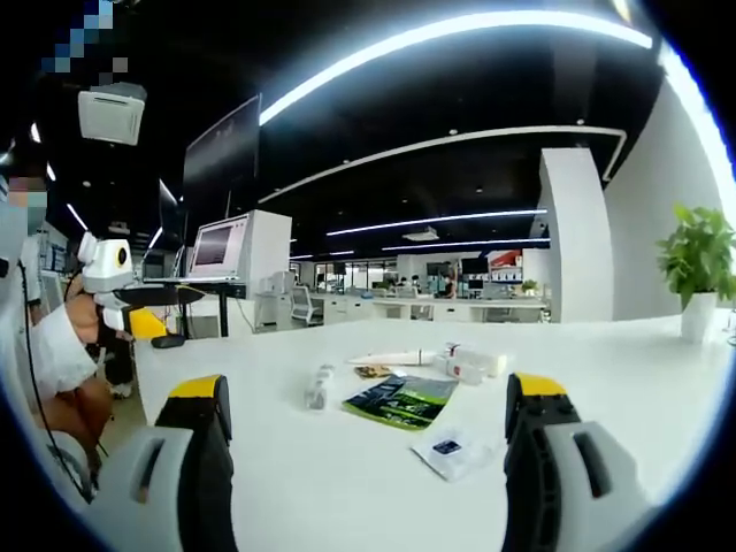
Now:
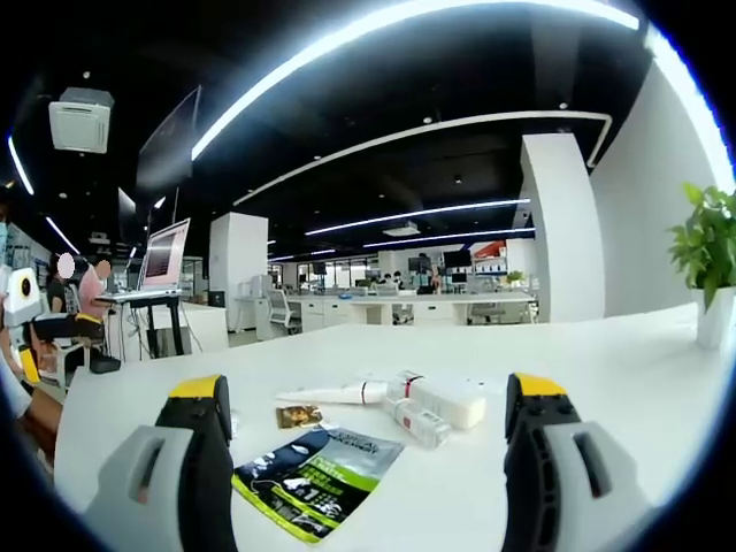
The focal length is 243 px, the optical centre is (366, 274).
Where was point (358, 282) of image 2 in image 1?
[375, 284]
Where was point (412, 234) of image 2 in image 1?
[431, 239]
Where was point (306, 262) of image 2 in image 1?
[325, 262]
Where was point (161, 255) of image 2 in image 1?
[215, 246]
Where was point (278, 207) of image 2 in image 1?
[302, 207]
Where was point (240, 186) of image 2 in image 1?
[267, 185]
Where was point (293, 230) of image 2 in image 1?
[315, 230]
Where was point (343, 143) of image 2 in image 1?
[372, 149]
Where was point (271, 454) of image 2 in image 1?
[367, 391]
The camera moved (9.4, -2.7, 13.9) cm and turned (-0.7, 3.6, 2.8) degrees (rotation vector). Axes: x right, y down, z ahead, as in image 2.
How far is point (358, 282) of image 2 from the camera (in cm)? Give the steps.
In image 1: (375, 284)
Lens distortion: small
Without the rotation = (375, 284) rotated by (0.7, -3.6, -2.8) degrees = (360, 281)
Disparity in x = 360 - 358 = 2 px, too small to triangulate
Depth by eye: about 455.7 cm
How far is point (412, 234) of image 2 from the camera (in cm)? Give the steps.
In image 1: (431, 239)
Lens distortion: small
Without the rotation = (431, 239) rotated by (0.7, -3.6, -2.8) degrees = (413, 234)
Disparity in x = 413 - 412 = 1 px, too small to triangulate
Depth by eye: about 482.7 cm
